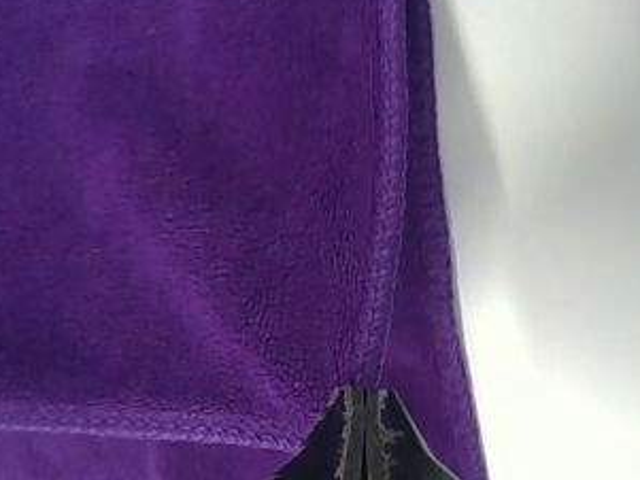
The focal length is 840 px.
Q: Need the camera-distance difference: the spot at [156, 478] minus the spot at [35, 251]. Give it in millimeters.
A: 49 mm
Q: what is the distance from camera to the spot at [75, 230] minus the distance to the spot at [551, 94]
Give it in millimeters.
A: 41 mm
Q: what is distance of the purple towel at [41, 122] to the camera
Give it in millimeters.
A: 235 mm
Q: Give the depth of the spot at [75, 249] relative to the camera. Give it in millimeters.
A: 222 mm
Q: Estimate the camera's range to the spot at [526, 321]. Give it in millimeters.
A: 199 mm
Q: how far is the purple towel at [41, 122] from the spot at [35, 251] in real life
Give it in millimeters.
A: 36 mm
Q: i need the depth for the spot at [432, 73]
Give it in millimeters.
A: 193 mm
